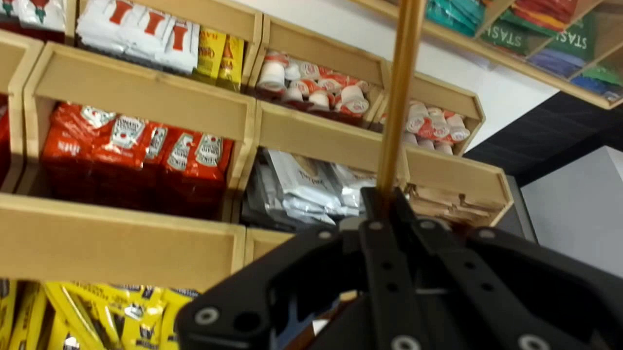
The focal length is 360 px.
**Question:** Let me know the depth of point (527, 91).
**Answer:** 0.53 m

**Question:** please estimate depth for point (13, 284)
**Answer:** 0.25 m

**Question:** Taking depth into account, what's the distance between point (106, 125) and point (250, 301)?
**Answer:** 0.28 m

